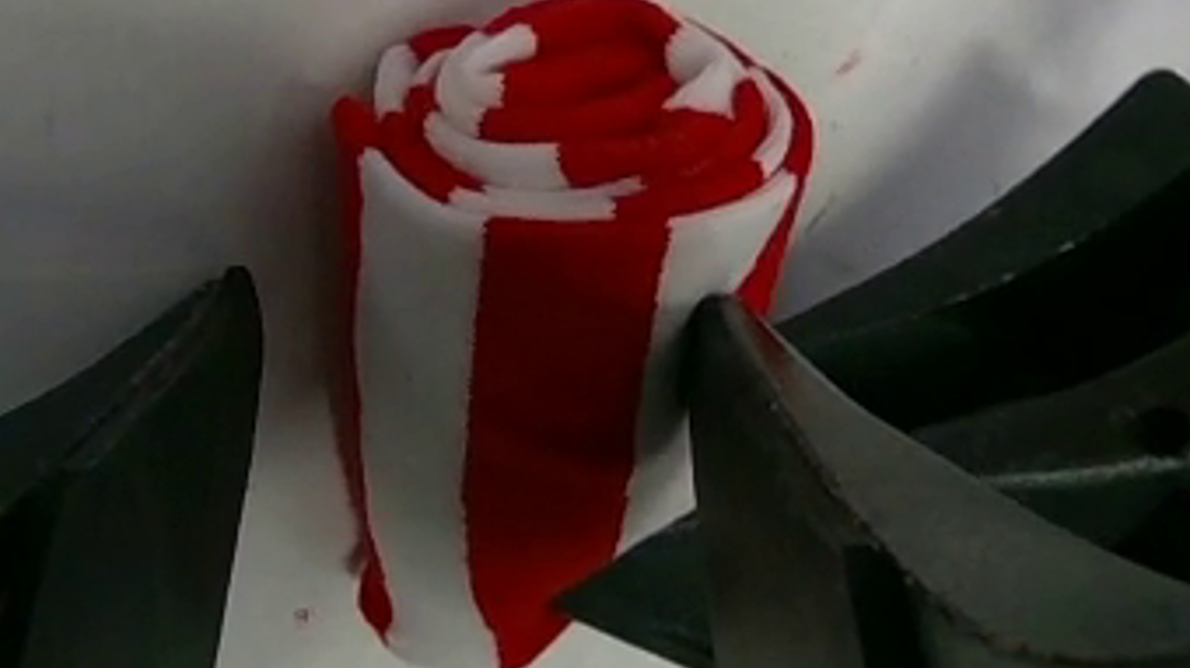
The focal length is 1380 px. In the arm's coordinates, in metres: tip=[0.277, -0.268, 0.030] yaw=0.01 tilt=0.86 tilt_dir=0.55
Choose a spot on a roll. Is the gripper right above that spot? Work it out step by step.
Roll: pixel (551, 323)
Where the gripper would land: (472, 318)
Offset right in the picture: about 0.000 m
Offset up in the picture: about 0.006 m
Picture right, in the arm's axes = (cos(yaw), sin(yaw)) = (cos(0.01), sin(0.01)) = (1.000, 0.010)
Picture up, in the arm's axes = (-sin(yaw), cos(yaw)) = (-0.010, 1.000)
Move = offset right * picture right + offset up * picture up = 0.000 * (1.000, 0.010) + 0.006 * (-0.010, 1.000) = (0.000, 0.006) m
Goal = tip + move = (0.277, -0.268) + (0.000, 0.006) = (0.277, -0.262) m
Length of the move = sqrt(0.000^2 + 0.006^2) = 0.006 m
Lined up (within 0.02 m)? 0.006 < 0.02, so yes
